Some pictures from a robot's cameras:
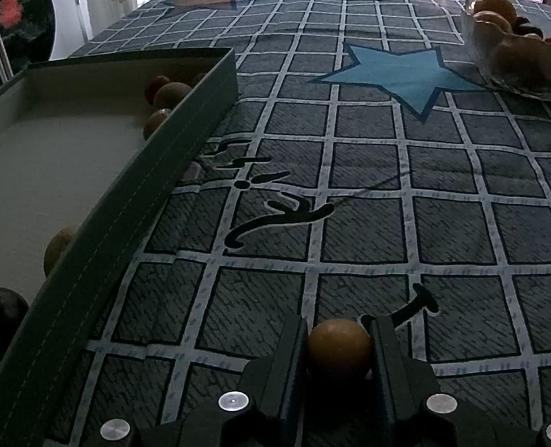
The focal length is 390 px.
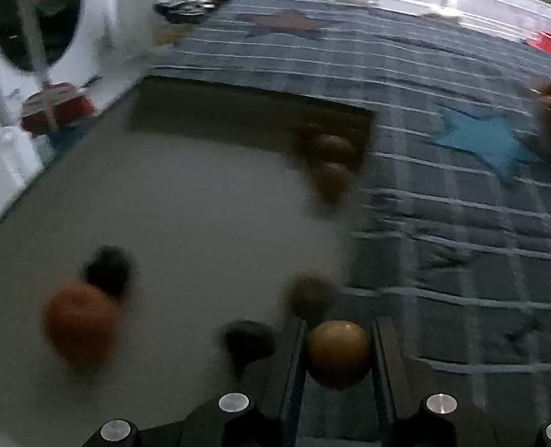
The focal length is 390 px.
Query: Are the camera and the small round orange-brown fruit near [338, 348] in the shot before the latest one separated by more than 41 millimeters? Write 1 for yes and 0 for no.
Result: 1
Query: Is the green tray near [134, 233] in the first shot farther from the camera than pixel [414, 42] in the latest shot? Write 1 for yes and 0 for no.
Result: 0
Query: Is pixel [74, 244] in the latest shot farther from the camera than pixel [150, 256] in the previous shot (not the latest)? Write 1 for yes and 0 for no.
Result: 1
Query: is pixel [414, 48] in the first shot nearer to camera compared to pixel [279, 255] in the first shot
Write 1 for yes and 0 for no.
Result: 0
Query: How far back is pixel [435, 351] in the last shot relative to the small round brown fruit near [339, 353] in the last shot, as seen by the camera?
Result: 79 millimeters
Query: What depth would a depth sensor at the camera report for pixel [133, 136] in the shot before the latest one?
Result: 227 millimeters
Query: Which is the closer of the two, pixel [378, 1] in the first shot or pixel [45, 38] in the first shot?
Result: Pixel [378, 1] in the first shot
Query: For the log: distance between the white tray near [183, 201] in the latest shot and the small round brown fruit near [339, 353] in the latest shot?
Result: 178 millimeters
